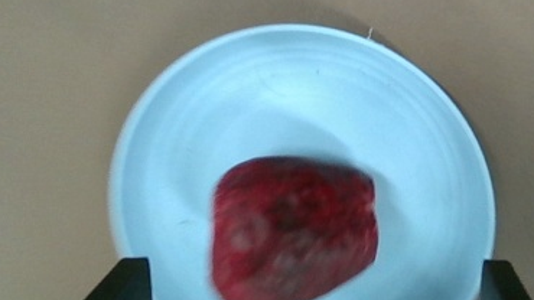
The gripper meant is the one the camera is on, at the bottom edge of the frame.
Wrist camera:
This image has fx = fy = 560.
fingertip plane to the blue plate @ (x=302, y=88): 13.1 cm
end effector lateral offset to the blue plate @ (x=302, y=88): 1.5 cm to the left
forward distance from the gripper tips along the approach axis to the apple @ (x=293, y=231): 7.3 cm
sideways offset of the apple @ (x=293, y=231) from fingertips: 1.4 cm to the left
